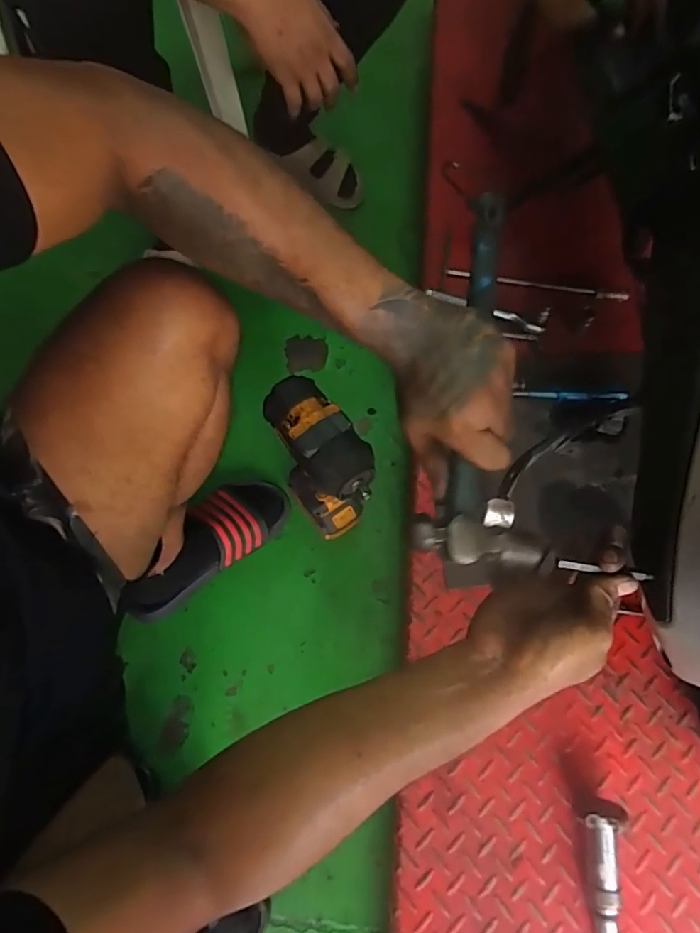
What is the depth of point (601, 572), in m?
0.354
